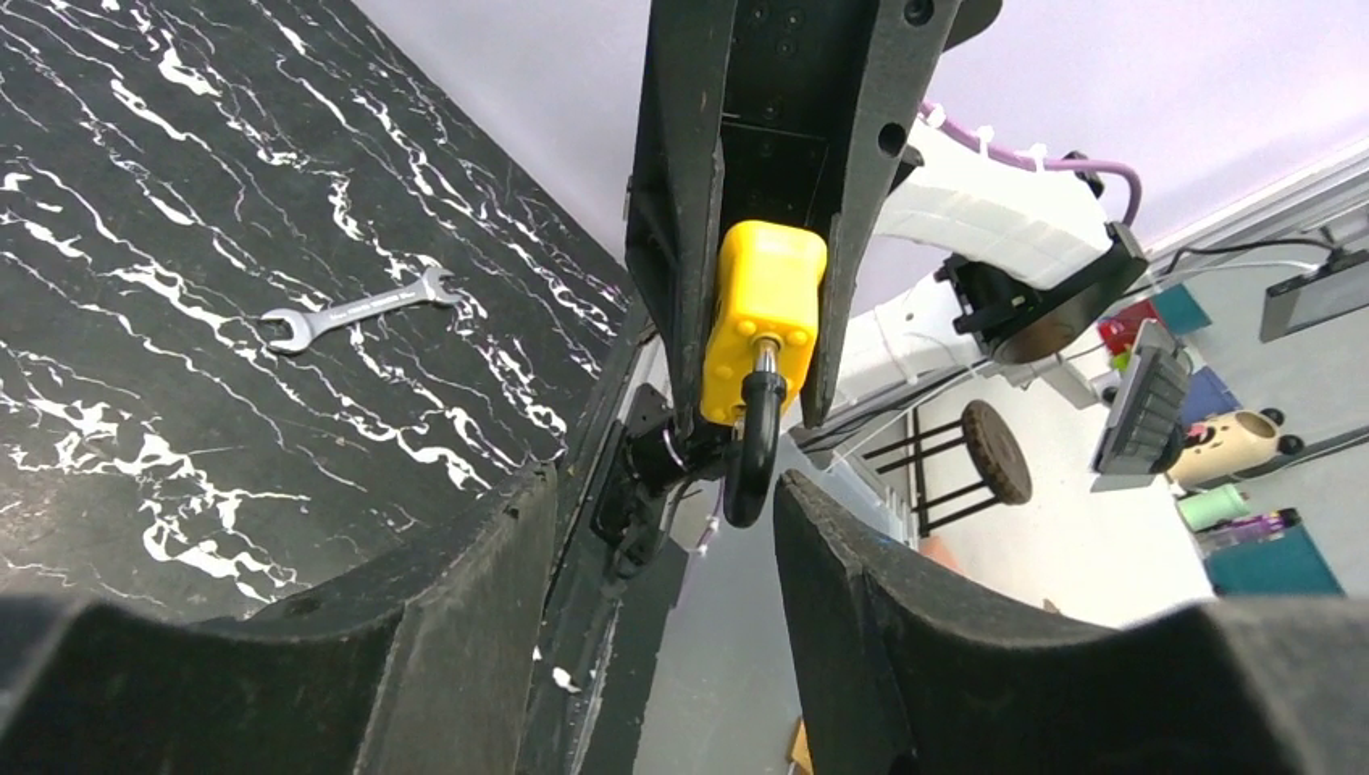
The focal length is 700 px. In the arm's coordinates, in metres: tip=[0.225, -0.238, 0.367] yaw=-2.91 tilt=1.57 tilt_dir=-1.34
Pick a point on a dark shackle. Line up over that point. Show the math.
Dark shackle: at (753, 460)
Where the gripper would land: (154, 750)
Error right in the image ≈ 0.009 m
Error up in the image ≈ 0.000 m
Image right, in the arm's axes = (cos(yaw), sin(yaw)) = (cos(-2.91), sin(-2.91)) = (-0.973, -0.230)
Image up, in the arm's axes = (-sin(yaw), cos(yaw)) = (0.230, -0.973)
Move = error right × image right + error up × image up = 0.009 × (-0.973, -0.230) + 0.000 × (0.230, -0.973) = (-0.009, -0.002) m
Target = tip + move = (0.225, -0.238) + (-0.009, -0.002) = (0.216, -0.240) m
Distance to move = √((-0.009)² + (-0.002)²) = 0.009 m
Lined up to begin with (within 0.02 m)? 0.009 < 0.02, so yes
